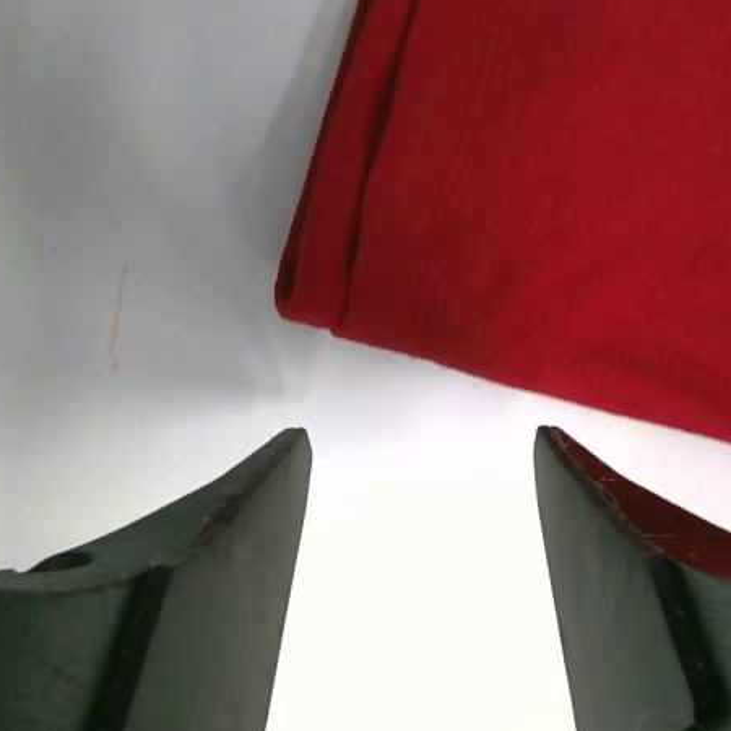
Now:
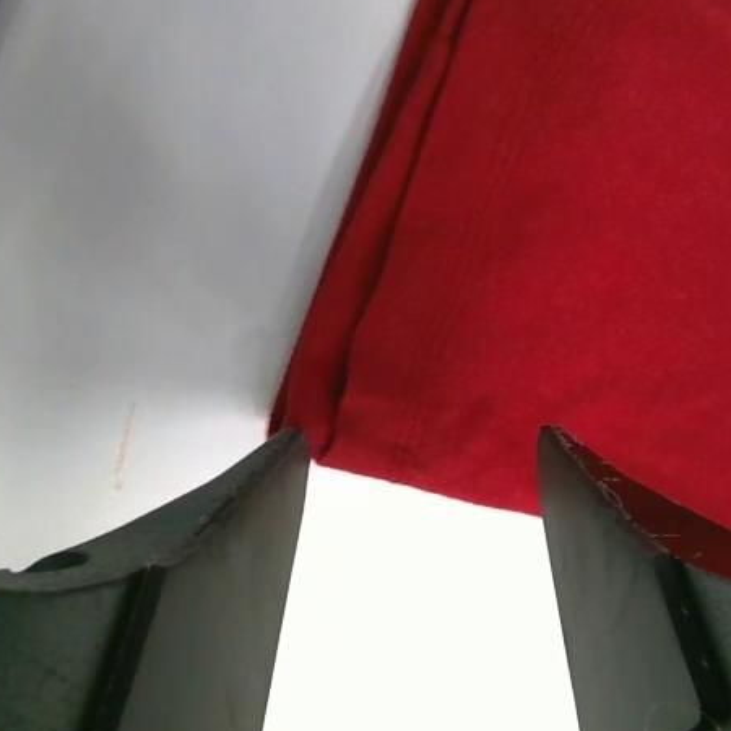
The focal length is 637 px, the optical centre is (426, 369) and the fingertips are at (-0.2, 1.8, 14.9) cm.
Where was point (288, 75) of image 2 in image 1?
out of view
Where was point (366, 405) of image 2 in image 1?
[382, 268]
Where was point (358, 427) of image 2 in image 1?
[375, 292]
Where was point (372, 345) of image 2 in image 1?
[385, 201]
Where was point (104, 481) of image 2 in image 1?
[99, 362]
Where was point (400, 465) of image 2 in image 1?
[423, 335]
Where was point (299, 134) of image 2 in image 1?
out of view
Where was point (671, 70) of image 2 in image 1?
out of view
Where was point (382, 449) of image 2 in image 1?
[402, 317]
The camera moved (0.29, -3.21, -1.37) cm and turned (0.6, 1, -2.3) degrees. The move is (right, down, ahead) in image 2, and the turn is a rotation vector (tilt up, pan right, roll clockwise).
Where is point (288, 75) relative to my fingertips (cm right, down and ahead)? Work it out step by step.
In image 1: out of view, so can't triangulate
Depth by eye ≈ 13.6 cm
Right of the camera = (x − centre x) × depth / focal length = (288 − 426) × 13.6 / 637 = -2.9 cm
Down from the camera = (y − centre y) × depth / focal length = (75 − 369) × 13.6 / 637 = -6.3 cm
From the fingertips = (right, down, depth) − fingertips = (-2.9, -6.3, 13.6) − (-0.2, 1.8, 14.9) = (-2.7, -8.1, -1.3) cm
Between the fingers? no
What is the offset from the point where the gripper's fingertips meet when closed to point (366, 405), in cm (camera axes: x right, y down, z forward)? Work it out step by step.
In image 1: (382, 268)
Lens distortion: small
Corrected for the turn = (382, 268) rotated by (-0.6, -1, 2.3) degrees = (375, 273)
Shift in y = 273 − 405 = -132 px
Pixels from centre = 273 − 369 = -96 px
Depth = (focal length × move down − pixels from centre × move ahead) / shift = (637 × (-3.21) − (-96) × (-1.37)) / (-132) = (-2044.77 − 131.52) / (-132) = -2176.29 / (-132) = 16.5 cm
Right of the camera = (x − centre x) × depth / focal length = (366 − 426) × 16.5 / 637 = -1.6 cm
Down from the camera = (y − centre y) × depth / focal length = (405 − 369) × 16.5 / 637 = 0.9 cm
From the fingertips = (right, down, depth) − fingertips = (-1.6, 0.9, 16.5) − (-0.2, 1.8, 14.9) = (-1.4, -0.9, 1.6) cm
Between the fingers? no
